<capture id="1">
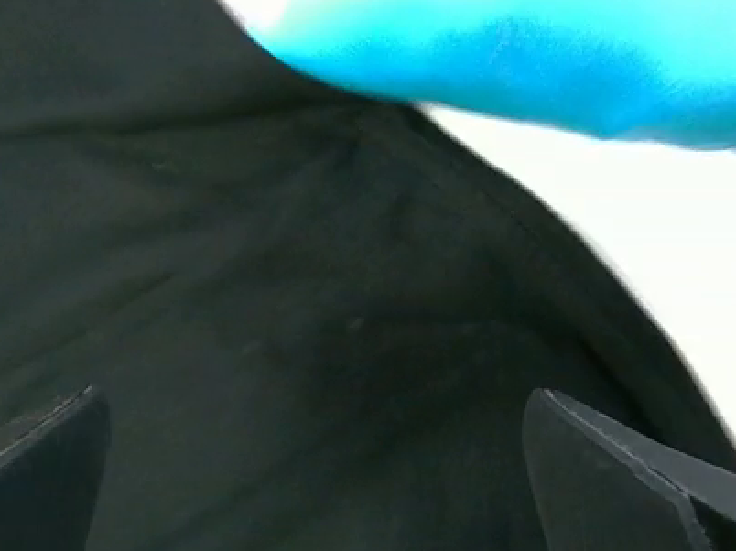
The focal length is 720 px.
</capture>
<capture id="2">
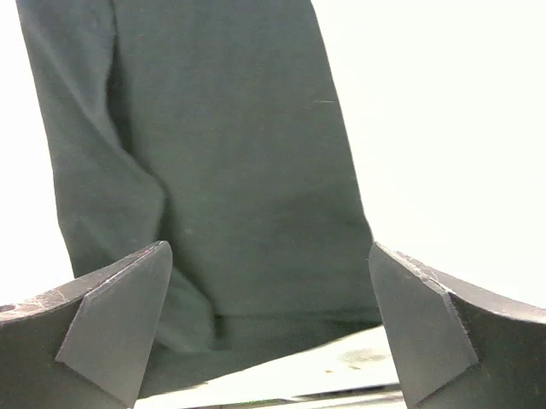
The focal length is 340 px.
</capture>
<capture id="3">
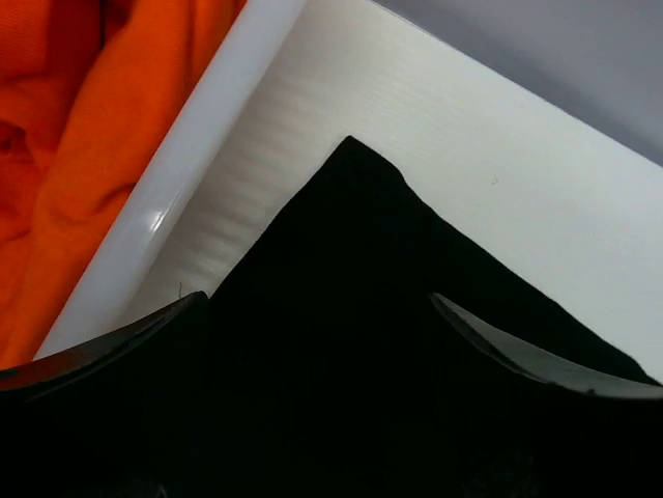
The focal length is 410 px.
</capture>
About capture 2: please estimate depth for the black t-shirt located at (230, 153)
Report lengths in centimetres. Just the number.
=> 26
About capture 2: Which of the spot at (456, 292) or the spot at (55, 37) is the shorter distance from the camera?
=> spot at (456, 292)
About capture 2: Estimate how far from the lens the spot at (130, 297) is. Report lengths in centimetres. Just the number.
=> 11
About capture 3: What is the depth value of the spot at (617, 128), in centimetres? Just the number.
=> 22
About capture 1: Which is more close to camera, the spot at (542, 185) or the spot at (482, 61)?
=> spot at (482, 61)
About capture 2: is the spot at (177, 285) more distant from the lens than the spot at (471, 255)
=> Yes.
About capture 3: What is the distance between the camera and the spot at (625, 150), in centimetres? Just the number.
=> 23
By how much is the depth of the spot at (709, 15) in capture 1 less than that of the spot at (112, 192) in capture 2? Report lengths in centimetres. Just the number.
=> 12
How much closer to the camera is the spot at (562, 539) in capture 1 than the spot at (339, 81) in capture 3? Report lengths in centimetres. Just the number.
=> 10
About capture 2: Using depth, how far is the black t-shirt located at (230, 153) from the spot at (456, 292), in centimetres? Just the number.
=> 20
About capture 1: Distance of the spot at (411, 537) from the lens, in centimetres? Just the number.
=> 21
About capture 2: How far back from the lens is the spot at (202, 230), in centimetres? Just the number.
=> 25
